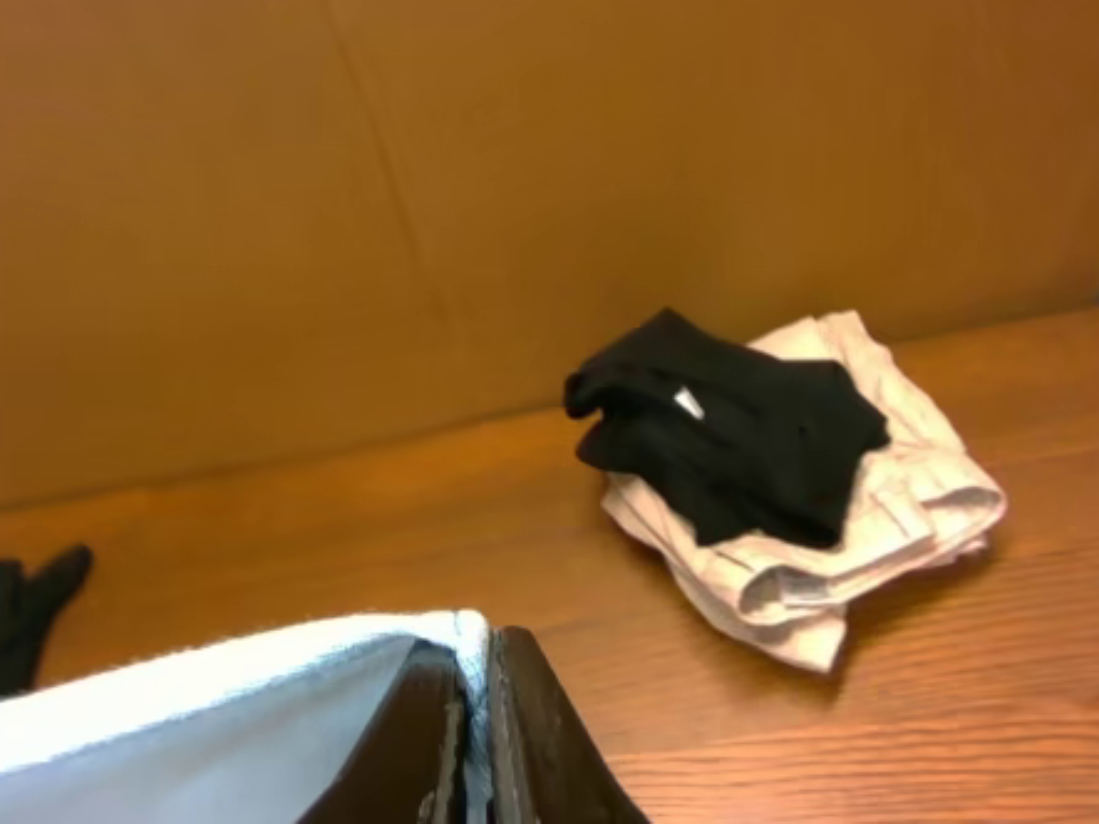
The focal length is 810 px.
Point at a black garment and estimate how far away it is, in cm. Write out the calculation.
Location: (747, 465)
Opposite edges: (567, 390), (851, 479)
Size in the image = √((851 − 567)² + (479 − 390)²) = 298 px
Actual size ≈ 22.6 cm
Depth = focal length × actual size / size in the image = 810 × 22.6 / 298 = 61.4 cm
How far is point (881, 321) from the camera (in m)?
0.815
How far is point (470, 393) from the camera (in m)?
0.860
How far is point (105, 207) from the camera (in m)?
0.650
